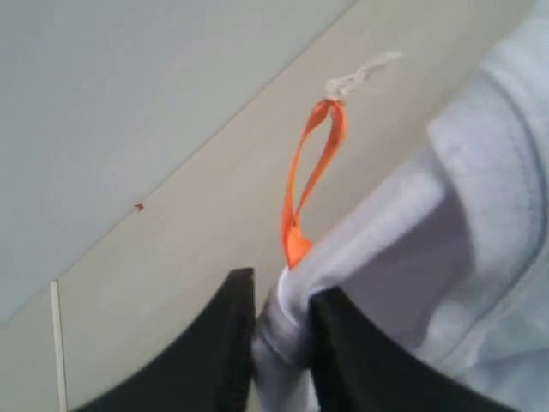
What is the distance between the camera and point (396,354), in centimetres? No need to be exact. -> About 7cm.
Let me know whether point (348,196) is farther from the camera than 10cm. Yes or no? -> Yes.
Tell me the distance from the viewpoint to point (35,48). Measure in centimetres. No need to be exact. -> It's 24cm away.
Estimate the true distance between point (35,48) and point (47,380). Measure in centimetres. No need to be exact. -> Around 28cm.
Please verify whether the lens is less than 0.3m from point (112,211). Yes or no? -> No.
